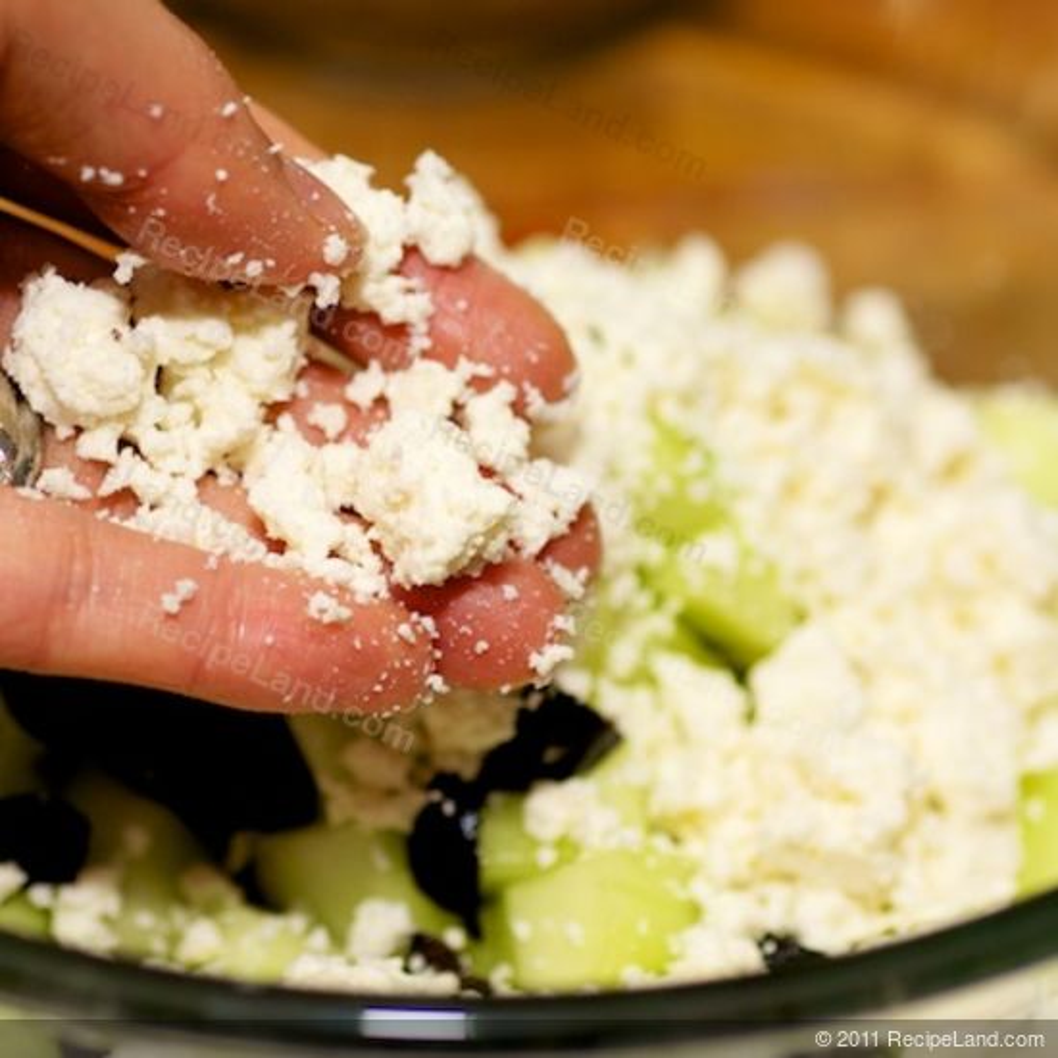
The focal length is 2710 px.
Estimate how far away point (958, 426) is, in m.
0.354
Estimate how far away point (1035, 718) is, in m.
0.329
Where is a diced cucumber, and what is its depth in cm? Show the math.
Position in the image: (593, 920)
Endpoints: (495, 949), (685, 895)
Span in pixels = sqrt((685 - 495)**2 + (949 - 895)**2) = 198 px
True span ~ 2.1 cm
Distance from the camera = focal length * true span / span in pixels = 2710 * 2.1 / 198 = 28.7 cm
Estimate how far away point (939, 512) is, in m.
0.341
